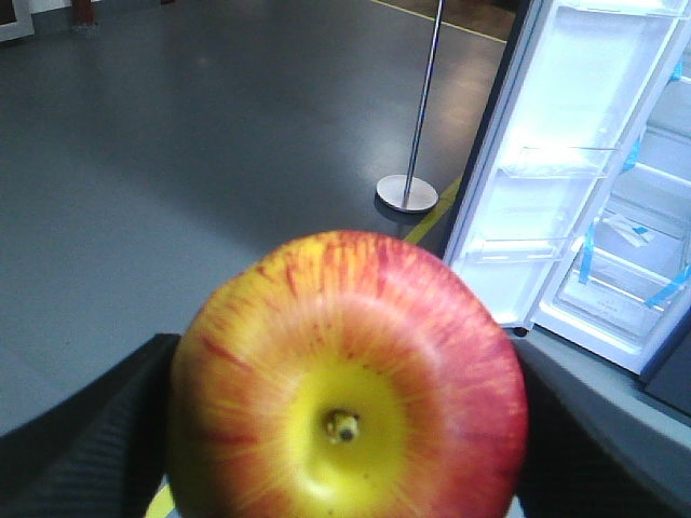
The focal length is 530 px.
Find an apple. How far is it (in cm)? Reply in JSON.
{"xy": [347, 383], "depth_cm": 9.5}
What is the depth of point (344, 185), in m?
2.341
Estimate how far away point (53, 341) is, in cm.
151.9
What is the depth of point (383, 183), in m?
2.328
